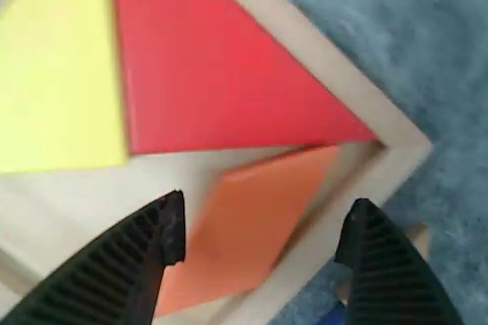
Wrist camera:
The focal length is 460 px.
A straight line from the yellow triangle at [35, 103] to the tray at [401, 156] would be 10.3 cm long.
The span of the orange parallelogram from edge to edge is 2.8 cm.
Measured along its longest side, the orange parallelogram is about 5.8 cm.
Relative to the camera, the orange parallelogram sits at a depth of 13.1 cm.
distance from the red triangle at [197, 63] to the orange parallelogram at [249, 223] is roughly 4.8 cm
